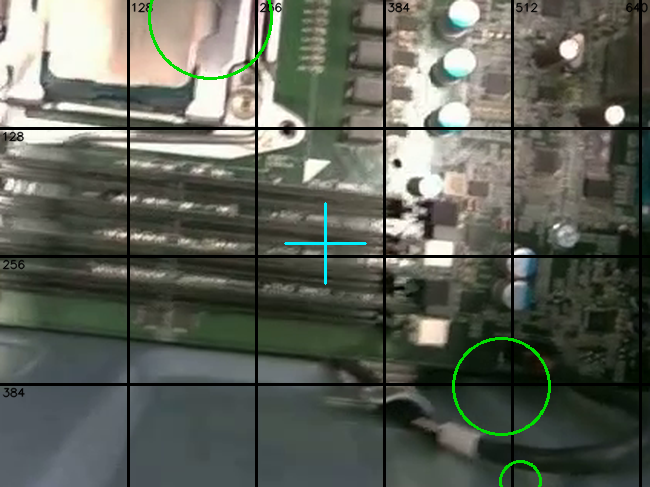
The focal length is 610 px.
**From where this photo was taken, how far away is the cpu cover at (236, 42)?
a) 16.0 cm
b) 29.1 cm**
a) 16.0 cm

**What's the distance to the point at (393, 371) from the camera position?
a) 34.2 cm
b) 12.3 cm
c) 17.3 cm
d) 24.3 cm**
c) 17.3 cm

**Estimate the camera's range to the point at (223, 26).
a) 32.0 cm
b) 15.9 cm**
b) 15.9 cm

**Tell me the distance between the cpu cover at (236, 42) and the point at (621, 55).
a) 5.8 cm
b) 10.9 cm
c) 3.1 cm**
b) 10.9 cm

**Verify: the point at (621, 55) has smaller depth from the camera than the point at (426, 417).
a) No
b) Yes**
a) No

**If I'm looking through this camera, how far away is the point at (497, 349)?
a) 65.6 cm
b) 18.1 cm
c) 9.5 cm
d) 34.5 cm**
b) 18.1 cm

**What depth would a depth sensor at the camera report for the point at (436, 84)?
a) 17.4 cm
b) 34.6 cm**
a) 17.4 cm

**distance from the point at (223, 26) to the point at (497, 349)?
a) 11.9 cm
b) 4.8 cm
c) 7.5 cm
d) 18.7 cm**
a) 11.9 cm

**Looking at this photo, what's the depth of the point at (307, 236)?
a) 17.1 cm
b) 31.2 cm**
a) 17.1 cm

